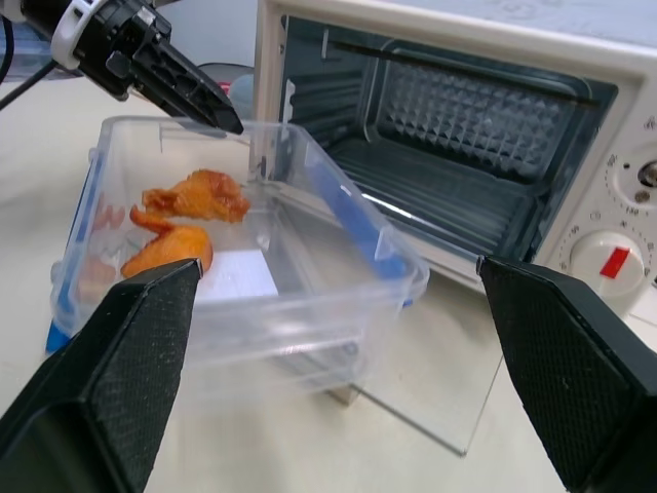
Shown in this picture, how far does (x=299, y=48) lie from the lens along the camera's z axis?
0.345m

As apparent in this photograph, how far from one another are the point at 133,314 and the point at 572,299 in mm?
76

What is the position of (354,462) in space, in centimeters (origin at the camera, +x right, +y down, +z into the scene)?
(1.7, 11.4, 21.1)

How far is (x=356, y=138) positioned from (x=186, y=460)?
1.280ft

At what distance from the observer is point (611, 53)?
0.216 m

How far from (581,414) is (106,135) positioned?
0.901 ft

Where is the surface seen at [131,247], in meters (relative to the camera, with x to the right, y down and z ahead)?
(-0.126, 0.001, 0.266)

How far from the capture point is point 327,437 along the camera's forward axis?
0.729 feet

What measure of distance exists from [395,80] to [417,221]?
0.206 metres

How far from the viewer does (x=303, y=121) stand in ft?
1.283

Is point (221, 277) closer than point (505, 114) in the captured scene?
Yes

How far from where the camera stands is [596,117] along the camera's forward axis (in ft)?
0.831

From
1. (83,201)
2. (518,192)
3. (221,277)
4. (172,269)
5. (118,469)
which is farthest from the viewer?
(518,192)

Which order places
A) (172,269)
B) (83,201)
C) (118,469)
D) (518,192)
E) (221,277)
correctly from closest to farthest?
(118,469) < (172,269) < (83,201) < (221,277) < (518,192)

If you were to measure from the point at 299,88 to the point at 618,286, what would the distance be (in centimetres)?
29.1

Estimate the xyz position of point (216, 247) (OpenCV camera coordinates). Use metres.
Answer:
(-0.082, 0.001, 0.310)

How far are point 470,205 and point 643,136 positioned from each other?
173mm

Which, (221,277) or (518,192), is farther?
(518,192)

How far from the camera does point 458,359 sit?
28.1 centimetres

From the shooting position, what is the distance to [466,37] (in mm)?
247

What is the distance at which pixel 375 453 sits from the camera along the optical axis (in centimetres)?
21.7

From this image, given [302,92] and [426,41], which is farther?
[302,92]

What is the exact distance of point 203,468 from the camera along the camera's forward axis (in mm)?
202
